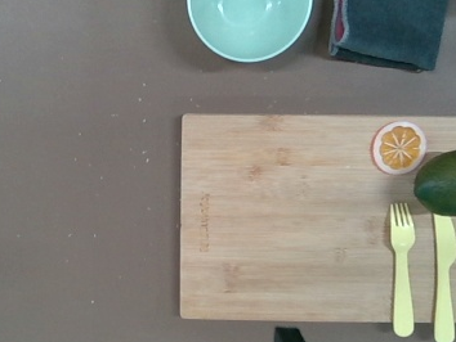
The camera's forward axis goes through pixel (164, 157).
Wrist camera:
how far is the orange slice from the camera along each axis (x right, y down, z forward)? give three numbers in centimetres. (25.1, -1.5, 52.9)
